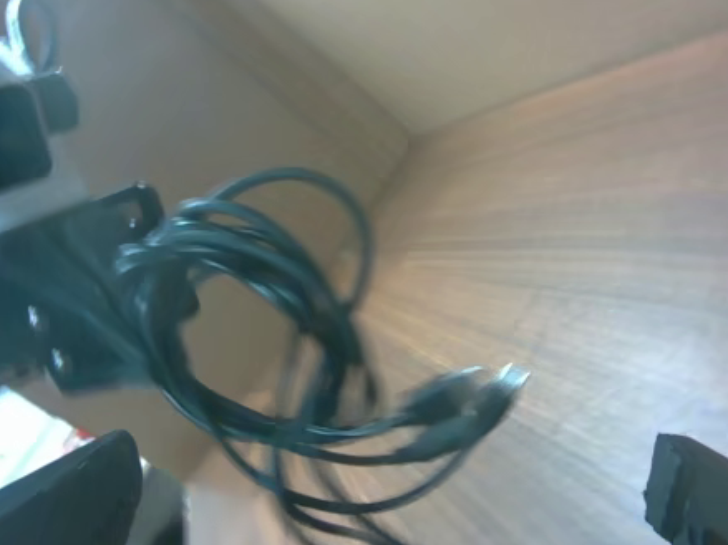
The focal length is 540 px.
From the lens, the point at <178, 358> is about 18.8 cm away.
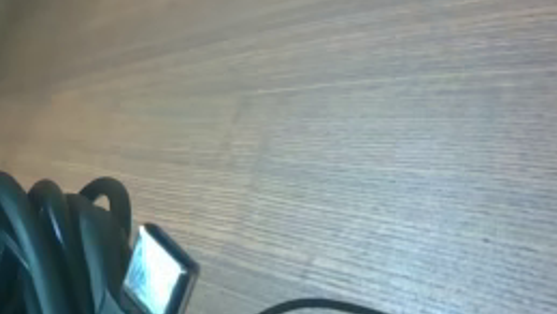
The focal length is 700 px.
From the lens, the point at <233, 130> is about 43.8 cm away.
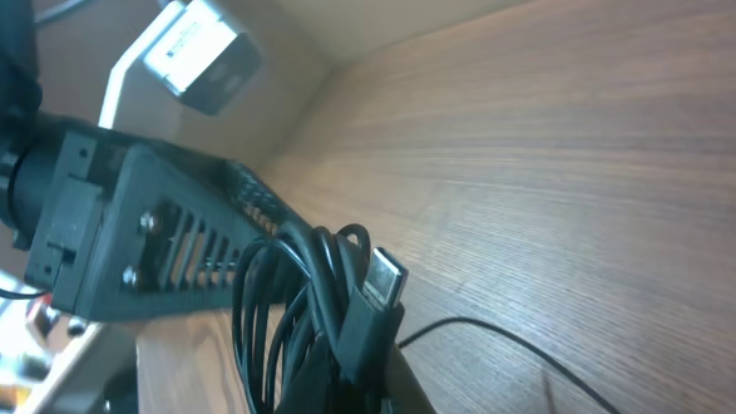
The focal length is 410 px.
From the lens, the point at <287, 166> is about 82.2 cm away.
